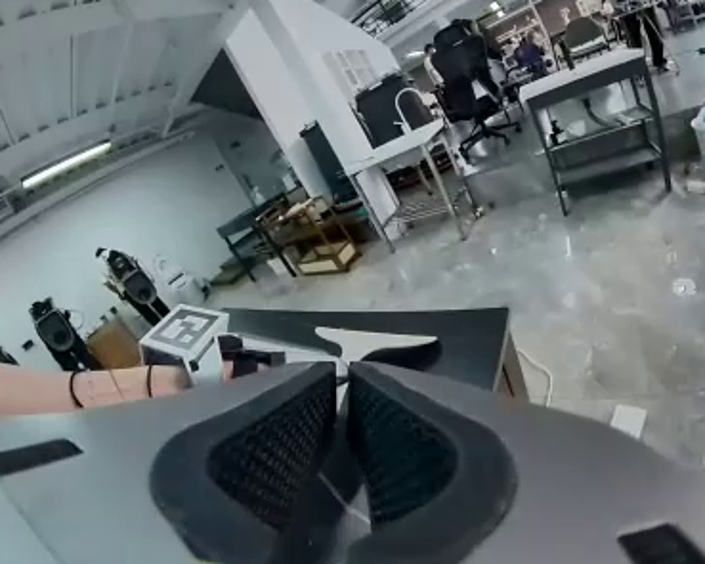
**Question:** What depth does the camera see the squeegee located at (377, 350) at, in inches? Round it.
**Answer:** 15

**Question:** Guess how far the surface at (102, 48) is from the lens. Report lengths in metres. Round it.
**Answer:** 1.48

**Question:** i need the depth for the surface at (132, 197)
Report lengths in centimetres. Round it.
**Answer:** 373

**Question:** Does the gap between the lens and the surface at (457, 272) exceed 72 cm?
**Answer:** Yep.

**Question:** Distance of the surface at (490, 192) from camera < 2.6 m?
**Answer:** Yep.

